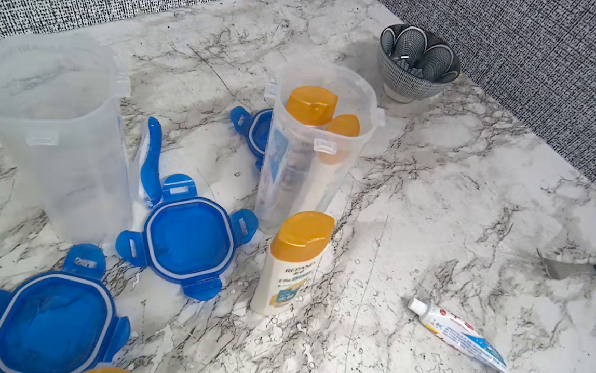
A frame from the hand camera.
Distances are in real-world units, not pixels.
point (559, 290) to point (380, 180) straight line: 224 mm
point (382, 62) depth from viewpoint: 480 mm
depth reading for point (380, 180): 427 mm
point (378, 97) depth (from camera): 520 mm
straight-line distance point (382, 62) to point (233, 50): 198 mm
